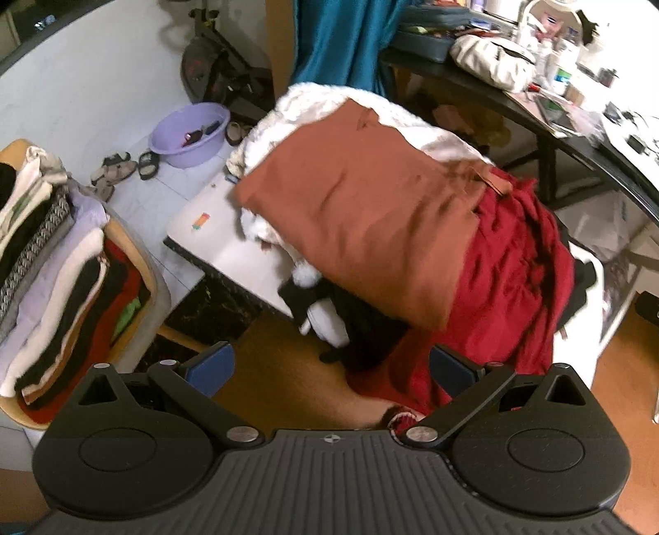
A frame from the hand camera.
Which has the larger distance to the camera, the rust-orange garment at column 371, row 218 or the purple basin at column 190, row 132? The purple basin
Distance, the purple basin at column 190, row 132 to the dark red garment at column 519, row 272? 1.72 m
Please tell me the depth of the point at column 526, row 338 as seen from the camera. 0.44 m
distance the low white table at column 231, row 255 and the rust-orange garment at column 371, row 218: 0.28 m
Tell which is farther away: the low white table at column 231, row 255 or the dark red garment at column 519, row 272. The low white table
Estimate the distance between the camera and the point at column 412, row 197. 0.52 m
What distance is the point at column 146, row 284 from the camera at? 0.58 m
